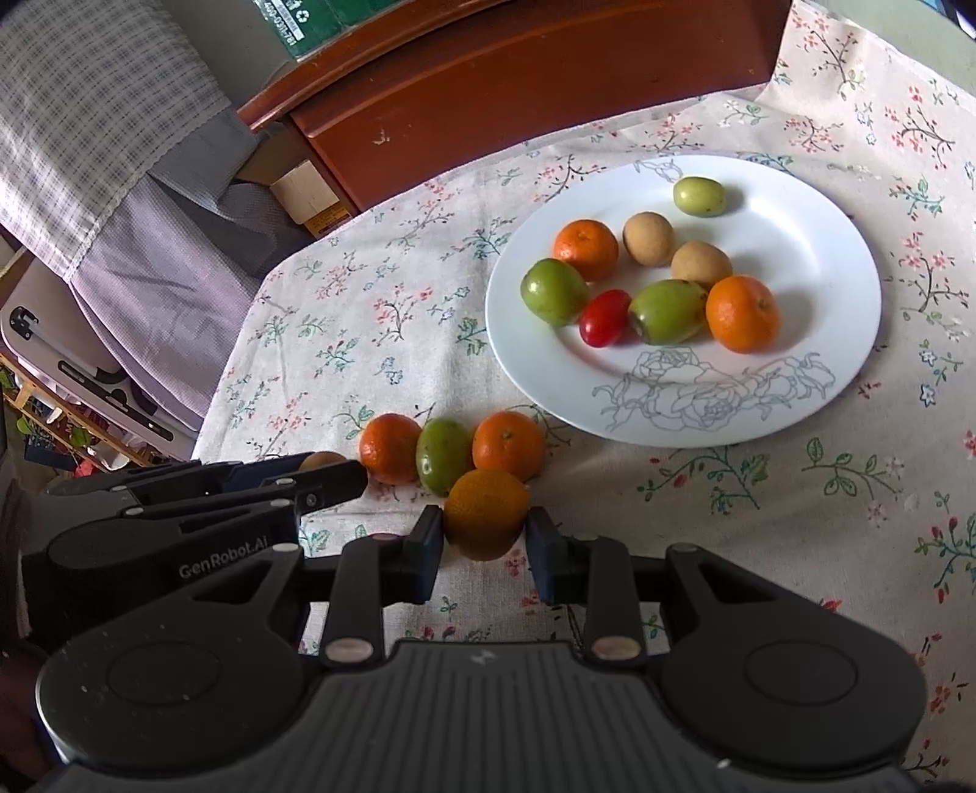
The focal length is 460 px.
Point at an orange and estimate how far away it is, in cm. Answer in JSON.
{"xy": [740, 309], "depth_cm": 15.1}
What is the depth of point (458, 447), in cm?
18.8
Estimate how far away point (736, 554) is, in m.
0.134
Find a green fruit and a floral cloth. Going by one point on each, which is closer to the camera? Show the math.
Green fruit: pixel (554, 290), depth ≈ 20.0 cm
Floral cloth: pixel (852, 507), depth ≈ 11.9 cm
Compare the depths: 11.9 < 20.0
Closer to the camera: floral cloth
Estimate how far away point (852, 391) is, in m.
0.137
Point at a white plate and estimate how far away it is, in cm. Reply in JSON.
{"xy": [693, 394], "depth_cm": 16.4}
